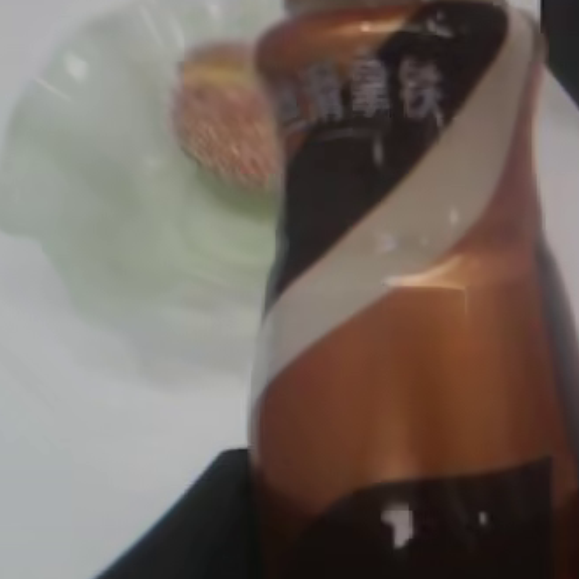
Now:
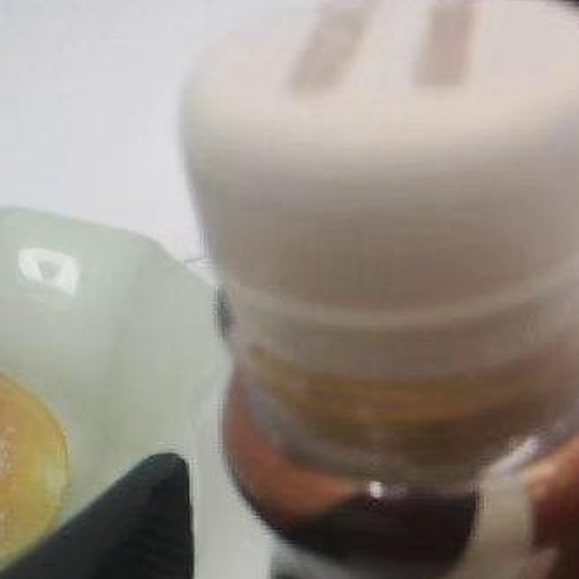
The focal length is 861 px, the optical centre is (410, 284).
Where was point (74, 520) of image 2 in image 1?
on the gripper
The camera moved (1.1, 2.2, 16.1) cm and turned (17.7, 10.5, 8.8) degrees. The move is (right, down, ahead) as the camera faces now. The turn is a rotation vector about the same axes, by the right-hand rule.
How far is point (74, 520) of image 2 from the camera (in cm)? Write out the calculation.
Match in image 1: it moves with the camera, so can't triangulate
Depth by eye ~ 9.8 cm
